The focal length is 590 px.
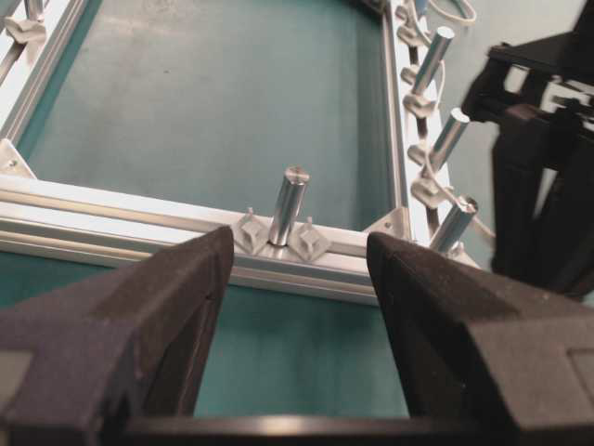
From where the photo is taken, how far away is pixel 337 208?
38.7cm

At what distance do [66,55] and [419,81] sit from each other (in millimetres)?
255

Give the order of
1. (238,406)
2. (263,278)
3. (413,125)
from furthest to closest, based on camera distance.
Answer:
(413,125), (263,278), (238,406)

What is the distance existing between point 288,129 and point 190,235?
14.1cm

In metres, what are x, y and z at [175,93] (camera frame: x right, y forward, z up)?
(-0.081, 0.424, 0.090)

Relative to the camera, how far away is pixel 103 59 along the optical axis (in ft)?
1.41

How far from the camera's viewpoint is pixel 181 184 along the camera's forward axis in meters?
0.37

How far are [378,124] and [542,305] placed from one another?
0.38 m

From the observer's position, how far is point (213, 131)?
1.338 feet

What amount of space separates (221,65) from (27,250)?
0.700ft

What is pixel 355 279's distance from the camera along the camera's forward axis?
326 millimetres

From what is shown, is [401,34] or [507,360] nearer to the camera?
[507,360]

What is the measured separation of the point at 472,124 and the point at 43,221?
330mm

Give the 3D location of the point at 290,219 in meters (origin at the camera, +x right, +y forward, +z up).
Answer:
(0.001, 0.305, -0.001)

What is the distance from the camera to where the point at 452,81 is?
50.4cm

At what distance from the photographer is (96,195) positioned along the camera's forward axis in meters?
0.32

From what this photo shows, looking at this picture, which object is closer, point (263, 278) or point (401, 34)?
point (263, 278)

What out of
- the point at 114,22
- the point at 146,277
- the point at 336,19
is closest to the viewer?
the point at 146,277

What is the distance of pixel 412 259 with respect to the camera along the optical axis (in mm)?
119

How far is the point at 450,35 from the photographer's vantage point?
392 millimetres

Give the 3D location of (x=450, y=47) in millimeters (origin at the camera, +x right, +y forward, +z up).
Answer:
(147, 535, 155)

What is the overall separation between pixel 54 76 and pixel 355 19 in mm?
266
